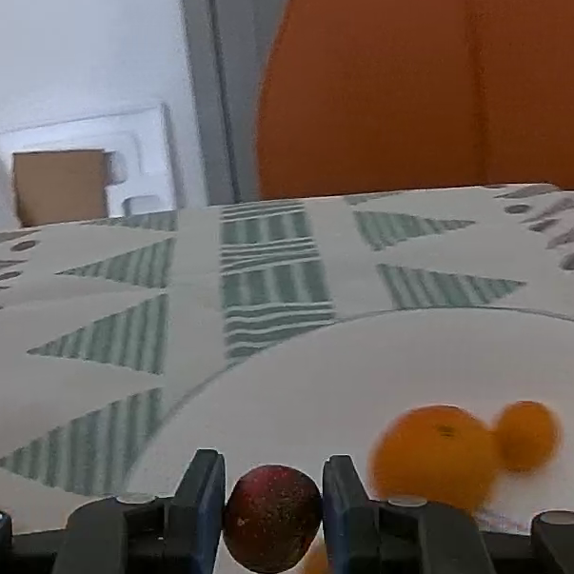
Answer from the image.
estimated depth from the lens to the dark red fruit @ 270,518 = 0.12 m
